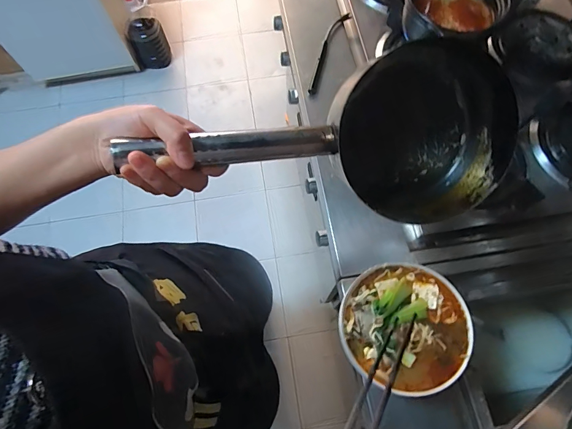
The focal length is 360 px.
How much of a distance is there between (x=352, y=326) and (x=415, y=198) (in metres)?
0.193

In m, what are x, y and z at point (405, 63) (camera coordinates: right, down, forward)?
(0.132, -0.167, 0.398)

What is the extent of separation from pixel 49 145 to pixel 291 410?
1.148 metres

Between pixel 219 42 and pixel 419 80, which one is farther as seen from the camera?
pixel 219 42

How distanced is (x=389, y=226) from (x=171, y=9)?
1.757m

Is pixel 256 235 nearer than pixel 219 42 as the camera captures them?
Yes

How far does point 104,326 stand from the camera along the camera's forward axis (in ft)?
0.810

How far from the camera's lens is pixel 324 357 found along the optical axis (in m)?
1.265

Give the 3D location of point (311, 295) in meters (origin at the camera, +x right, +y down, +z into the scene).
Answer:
(0.096, 0.308, 1.364)

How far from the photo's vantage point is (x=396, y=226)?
2.035ft

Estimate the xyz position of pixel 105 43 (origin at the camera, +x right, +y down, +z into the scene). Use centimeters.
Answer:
(-80.7, -76.3, 160.9)

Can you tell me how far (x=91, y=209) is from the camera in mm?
1464

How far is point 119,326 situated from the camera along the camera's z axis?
10.18 inches

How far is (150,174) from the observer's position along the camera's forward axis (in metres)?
0.295

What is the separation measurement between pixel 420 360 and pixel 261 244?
996 mm

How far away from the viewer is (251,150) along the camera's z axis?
33.9 cm

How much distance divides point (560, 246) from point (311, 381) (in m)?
0.891

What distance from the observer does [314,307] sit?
4.421 feet

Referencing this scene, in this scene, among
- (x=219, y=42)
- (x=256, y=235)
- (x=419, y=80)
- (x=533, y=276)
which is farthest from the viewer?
(x=219, y=42)

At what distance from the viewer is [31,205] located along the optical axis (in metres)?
0.347

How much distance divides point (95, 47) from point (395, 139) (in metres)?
1.669

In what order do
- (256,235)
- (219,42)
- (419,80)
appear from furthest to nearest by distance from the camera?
(219,42), (256,235), (419,80)
